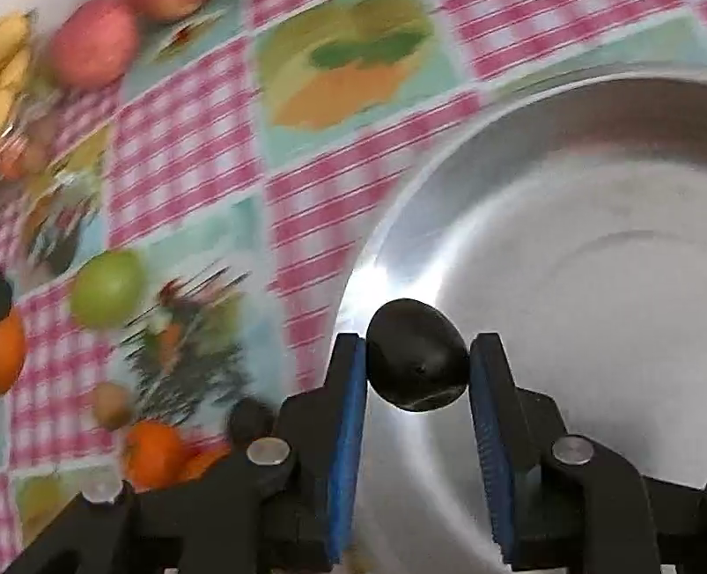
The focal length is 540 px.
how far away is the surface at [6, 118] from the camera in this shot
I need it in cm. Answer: Roughly 36.9 cm.
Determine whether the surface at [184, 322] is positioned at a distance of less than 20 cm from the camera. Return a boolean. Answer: false
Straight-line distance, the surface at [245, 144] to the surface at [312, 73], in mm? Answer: About 57 mm apart.
